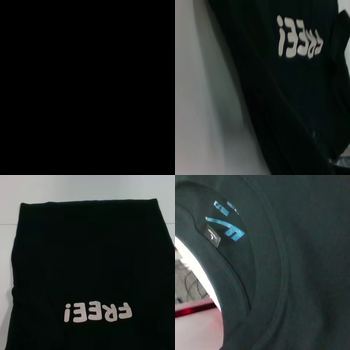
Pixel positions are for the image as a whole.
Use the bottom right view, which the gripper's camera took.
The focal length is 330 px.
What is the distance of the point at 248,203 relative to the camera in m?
0.256

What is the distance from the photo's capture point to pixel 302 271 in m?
0.231

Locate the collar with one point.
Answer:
(265,291)

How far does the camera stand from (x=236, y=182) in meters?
0.258

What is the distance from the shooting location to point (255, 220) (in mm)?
254

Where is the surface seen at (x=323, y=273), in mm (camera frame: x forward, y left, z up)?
(230, -42, -8)

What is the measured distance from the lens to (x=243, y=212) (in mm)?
259

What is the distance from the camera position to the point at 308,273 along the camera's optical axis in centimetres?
23.0

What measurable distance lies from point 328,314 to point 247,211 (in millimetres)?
99

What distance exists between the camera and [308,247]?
0.232 metres

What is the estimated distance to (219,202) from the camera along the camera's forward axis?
27.2cm

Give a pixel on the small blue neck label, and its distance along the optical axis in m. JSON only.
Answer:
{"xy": [235, 232], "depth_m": 0.269}

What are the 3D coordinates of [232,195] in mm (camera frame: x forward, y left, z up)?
(262, 23, 53)
